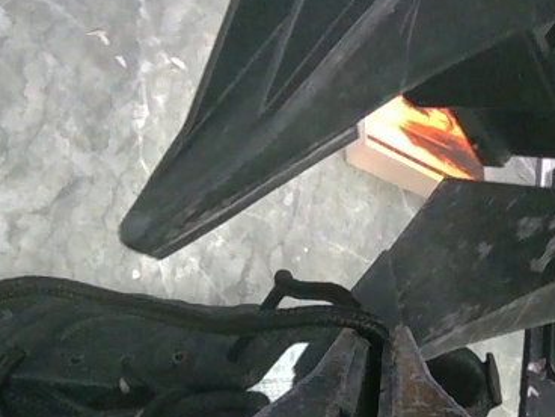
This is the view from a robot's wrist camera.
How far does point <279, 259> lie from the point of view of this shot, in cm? 35.8 cm, roughly.
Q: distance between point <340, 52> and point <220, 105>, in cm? Approximately 3.8 cm.
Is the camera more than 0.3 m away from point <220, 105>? No.
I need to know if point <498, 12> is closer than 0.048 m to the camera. No.
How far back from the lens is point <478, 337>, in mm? Its depth is about 147 mm.
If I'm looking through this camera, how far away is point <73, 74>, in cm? Its depth is about 34.8 cm.
